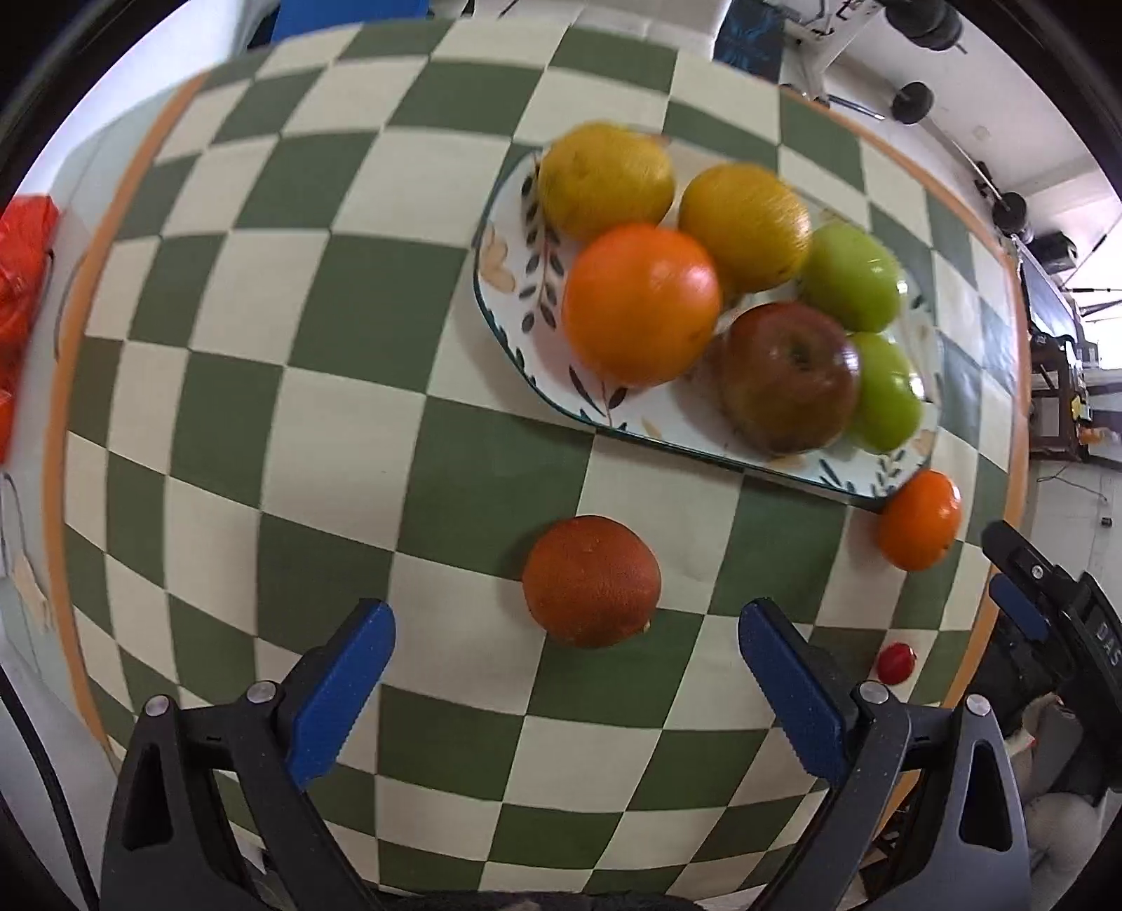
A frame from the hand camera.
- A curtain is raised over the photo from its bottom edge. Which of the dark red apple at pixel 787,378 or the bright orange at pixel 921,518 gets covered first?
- The bright orange
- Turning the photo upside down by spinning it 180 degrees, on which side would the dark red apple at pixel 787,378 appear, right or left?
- Left
